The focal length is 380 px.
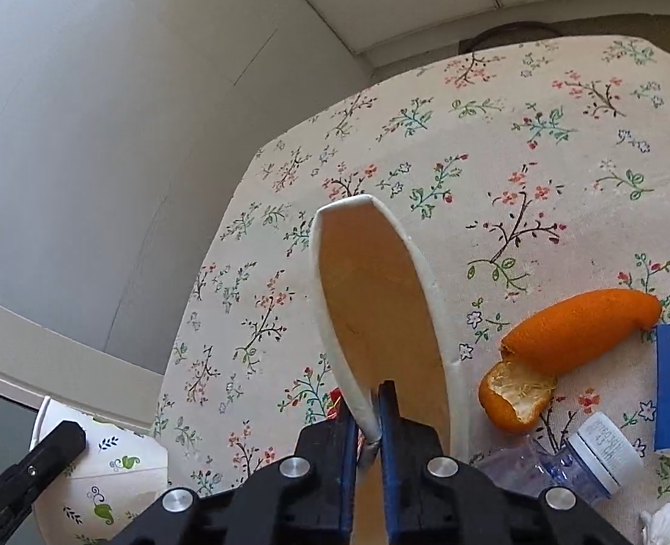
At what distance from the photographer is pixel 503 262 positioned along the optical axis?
0.191 m

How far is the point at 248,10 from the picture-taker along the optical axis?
24.24 inches

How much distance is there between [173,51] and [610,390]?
2.275 feet

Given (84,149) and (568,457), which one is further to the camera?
(84,149)

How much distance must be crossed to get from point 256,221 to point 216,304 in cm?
9.0

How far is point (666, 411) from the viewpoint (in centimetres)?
9.7

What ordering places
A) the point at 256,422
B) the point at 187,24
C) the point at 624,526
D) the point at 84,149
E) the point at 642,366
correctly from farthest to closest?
the point at 187,24 > the point at 84,149 > the point at 256,422 > the point at 642,366 > the point at 624,526

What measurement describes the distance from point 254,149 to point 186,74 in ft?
0.623

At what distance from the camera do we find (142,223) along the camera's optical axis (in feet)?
1.610

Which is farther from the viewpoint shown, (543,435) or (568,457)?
(543,435)

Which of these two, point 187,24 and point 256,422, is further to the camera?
point 187,24

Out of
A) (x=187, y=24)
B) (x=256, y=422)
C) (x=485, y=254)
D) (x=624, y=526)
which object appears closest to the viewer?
(x=624, y=526)

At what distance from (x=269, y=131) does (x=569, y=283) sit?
624 mm

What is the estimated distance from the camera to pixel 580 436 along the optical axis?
0.106m

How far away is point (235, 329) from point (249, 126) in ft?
1.488

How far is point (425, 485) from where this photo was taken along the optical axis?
7.0 centimetres

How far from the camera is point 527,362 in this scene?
151 millimetres

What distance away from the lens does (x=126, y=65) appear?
0.451 metres

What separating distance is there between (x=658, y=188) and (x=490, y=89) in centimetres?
14.9

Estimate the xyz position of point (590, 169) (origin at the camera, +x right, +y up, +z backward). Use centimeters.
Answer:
(14.6, 6.3, -17.7)

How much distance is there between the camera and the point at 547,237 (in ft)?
0.589

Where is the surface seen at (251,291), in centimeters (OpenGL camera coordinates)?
(-7.2, -1.5, -32.1)

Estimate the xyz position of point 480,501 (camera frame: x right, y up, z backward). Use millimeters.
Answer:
(28, -45, -61)
